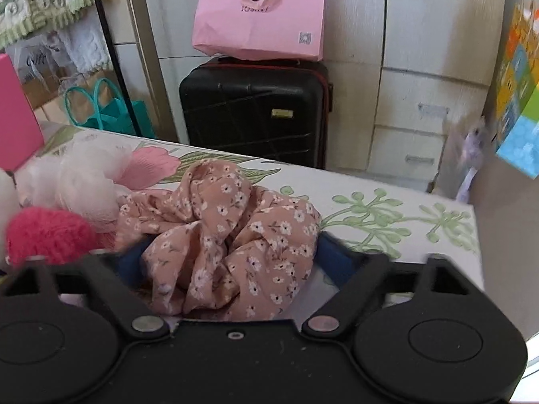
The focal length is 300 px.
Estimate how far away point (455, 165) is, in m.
0.68
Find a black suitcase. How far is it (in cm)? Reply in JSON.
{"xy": [255, 108], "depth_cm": 65.8}
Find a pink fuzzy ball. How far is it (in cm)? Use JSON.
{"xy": [60, 236], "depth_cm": 13.6}
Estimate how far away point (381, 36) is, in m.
0.64
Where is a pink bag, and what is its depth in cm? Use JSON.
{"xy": [260, 8], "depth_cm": 59.8}
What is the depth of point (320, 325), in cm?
5.5
